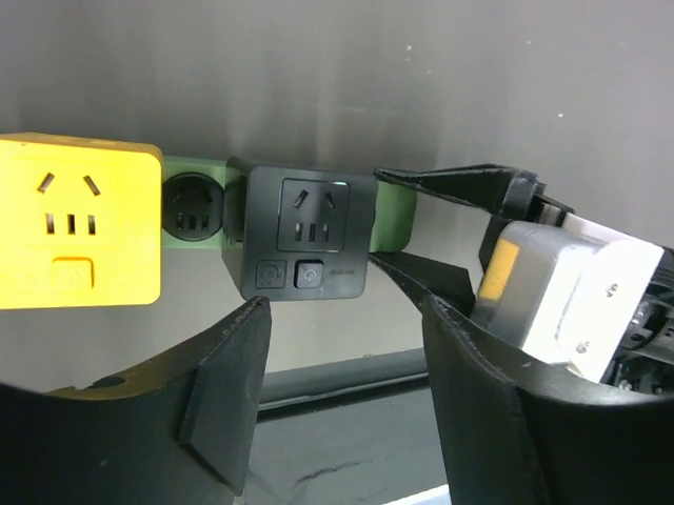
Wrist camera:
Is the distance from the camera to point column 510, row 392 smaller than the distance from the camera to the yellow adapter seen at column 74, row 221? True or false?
True.
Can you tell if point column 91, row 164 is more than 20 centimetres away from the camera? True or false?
False.
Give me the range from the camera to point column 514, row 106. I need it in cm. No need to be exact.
31 centimetres.
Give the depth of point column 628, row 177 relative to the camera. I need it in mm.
383 millimetres.
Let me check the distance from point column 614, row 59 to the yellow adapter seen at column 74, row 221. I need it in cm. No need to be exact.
40 centimetres.
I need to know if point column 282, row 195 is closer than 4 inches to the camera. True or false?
False.
